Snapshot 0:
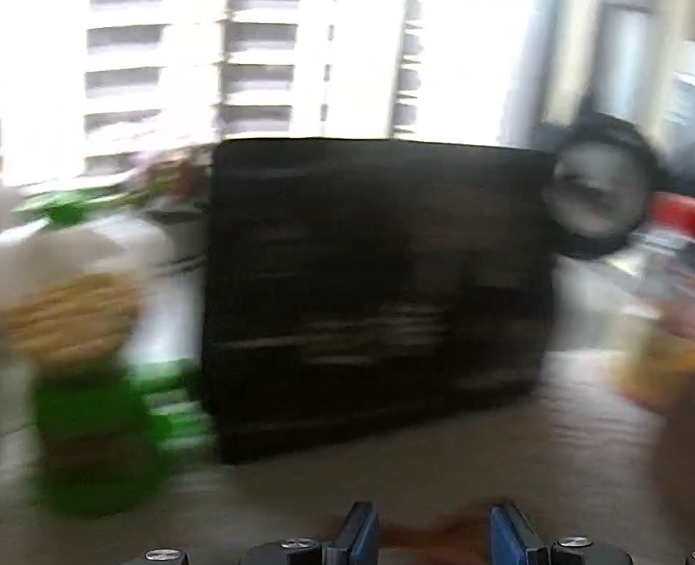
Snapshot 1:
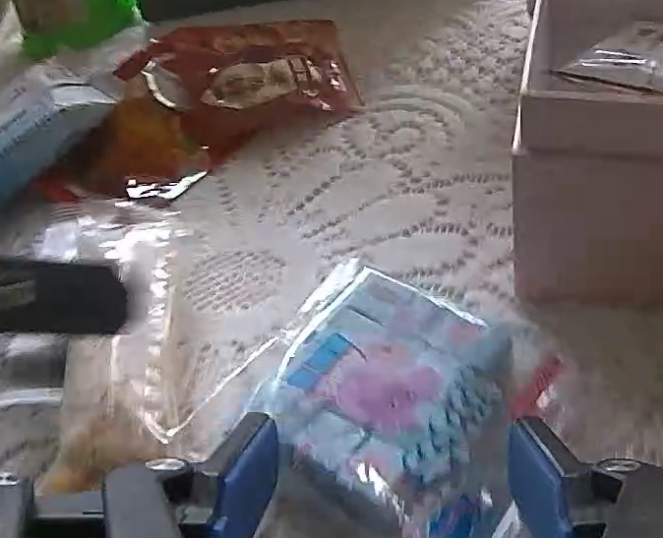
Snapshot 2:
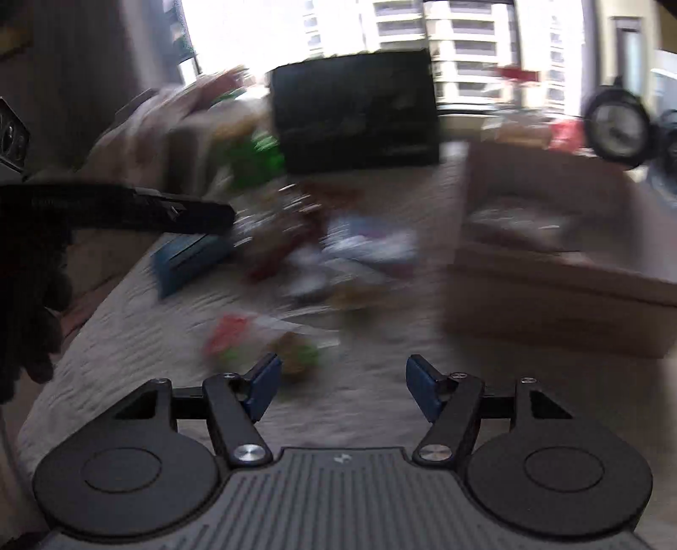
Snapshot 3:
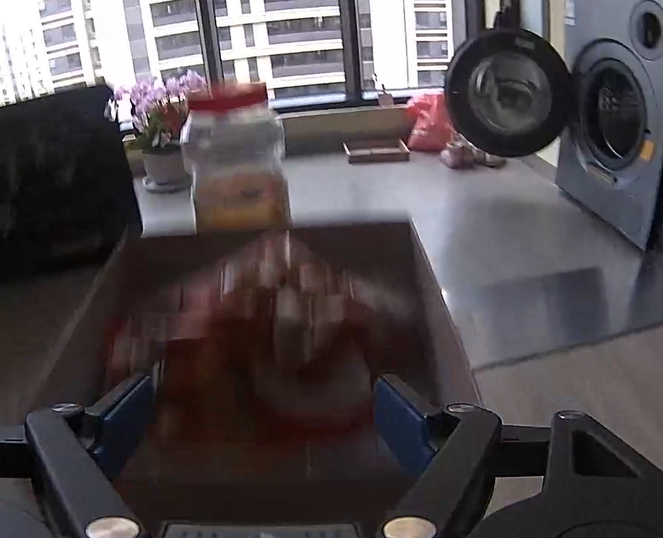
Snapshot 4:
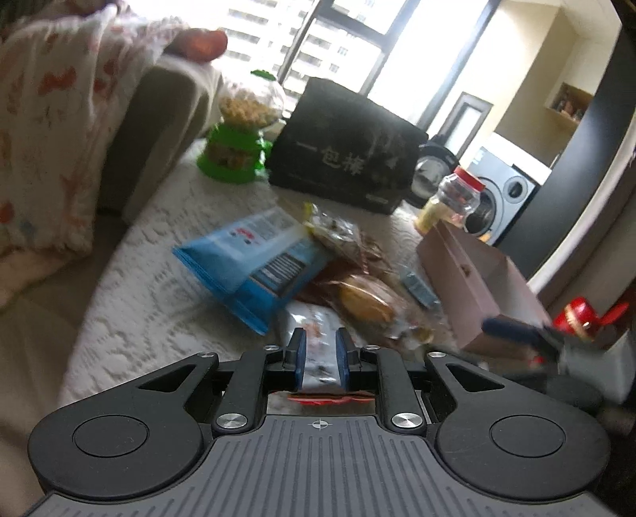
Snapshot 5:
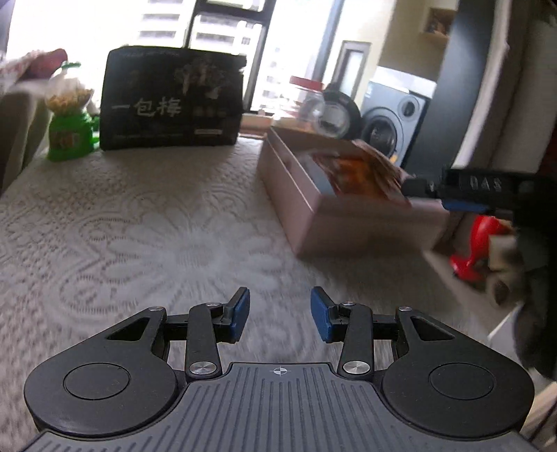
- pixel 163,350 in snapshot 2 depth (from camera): 23.1 centimeters.
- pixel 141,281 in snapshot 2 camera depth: 31.6 centimeters.
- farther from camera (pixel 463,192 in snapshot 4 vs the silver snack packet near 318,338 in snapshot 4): Pixel 463,192 in snapshot 4.
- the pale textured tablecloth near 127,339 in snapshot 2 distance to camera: 24.8 centimeters.
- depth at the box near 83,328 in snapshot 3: 25.2 centimeters.
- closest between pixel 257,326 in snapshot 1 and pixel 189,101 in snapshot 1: Pixel 257,326 in snapshot 1.
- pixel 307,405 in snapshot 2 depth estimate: 18.0 centimeters.
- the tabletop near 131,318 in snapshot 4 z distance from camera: 17.5 centimeters.
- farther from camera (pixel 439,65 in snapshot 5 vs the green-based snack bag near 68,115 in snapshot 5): Pixel 439,65 in snapshot 5.
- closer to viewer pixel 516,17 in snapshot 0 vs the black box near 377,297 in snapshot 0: The black box near 377,297 in snapshot 0.
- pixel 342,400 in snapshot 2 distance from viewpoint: 17.9 centimeters.
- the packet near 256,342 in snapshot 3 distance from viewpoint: 22.3 centimeters.
